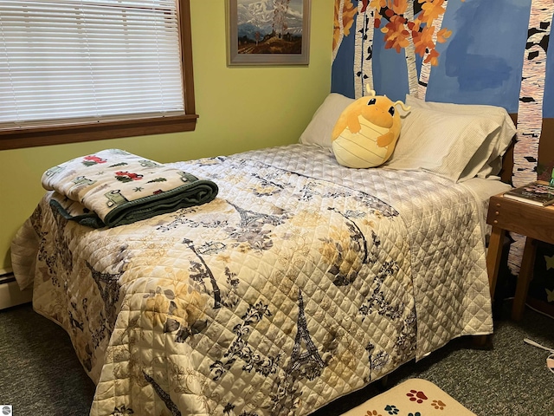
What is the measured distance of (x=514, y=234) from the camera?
7.30 ft

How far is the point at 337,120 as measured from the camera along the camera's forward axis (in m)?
2.55

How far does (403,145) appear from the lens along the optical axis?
7.47 ft

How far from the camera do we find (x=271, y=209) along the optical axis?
1696mm

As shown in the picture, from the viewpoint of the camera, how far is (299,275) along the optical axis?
1403 mm

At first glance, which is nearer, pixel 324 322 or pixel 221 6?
pixel 324 322

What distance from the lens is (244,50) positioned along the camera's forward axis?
270cm

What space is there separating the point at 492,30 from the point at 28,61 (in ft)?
7.32

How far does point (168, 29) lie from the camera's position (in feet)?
8.06

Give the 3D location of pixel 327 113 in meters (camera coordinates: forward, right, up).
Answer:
(2.80, 0.32, 0.59)

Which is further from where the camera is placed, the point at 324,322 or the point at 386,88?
the point at 386,88

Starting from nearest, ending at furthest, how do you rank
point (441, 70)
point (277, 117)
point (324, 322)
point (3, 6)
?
point (324, 322) < point (3, 6) < point (441, 70) < point (277, 117)

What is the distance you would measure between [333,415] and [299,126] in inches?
78.3

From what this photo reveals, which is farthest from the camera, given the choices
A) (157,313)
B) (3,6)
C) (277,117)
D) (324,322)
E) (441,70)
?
(277,117)

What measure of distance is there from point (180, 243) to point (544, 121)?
174cm

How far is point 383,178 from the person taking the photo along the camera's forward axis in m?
2.08

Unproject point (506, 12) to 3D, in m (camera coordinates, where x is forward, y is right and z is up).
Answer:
(2.09, 1.08, 0.91)

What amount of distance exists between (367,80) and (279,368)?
6.76 ft

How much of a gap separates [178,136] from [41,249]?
98cm

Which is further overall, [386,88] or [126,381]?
[386,88]

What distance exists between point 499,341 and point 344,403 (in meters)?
0.84

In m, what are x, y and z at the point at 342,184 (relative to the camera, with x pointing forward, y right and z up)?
(2.00, 0.29, 0.11)

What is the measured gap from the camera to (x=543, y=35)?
1.98m
